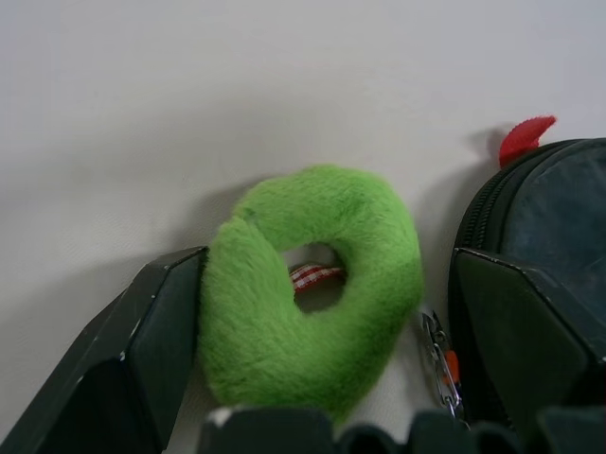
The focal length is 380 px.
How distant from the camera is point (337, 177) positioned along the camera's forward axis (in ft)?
0.335

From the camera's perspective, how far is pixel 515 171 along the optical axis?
0.124m

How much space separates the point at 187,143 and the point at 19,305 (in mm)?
64

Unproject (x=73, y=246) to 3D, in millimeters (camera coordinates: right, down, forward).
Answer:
(-62, 5, 100)

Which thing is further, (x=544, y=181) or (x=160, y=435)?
(x=544, y=181)

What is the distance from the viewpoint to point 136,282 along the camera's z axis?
0.071 m

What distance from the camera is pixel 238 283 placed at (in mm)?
87

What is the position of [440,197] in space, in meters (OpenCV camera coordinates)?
(0.049, -0.011, 0.133)

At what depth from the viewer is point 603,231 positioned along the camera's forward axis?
12.3 cm

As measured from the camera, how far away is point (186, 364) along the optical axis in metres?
0.075

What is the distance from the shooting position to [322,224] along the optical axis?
100mm

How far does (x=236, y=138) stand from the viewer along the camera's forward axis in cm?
12.4

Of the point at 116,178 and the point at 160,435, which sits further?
the point at 116,178

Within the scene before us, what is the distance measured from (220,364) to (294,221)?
39 millimetres

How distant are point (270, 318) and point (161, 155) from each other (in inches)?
2.51

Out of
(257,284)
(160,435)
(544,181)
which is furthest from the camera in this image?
(544,181)

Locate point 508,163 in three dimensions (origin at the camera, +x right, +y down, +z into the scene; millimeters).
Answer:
(79, -25, 141)

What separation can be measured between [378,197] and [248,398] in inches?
2.37

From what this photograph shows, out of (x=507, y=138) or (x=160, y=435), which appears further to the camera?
(x=507, y=138)

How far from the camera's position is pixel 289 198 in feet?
0.321

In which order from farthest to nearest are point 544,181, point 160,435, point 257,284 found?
point 544,181 → point 257,284 → point 160,435

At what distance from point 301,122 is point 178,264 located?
78 mm
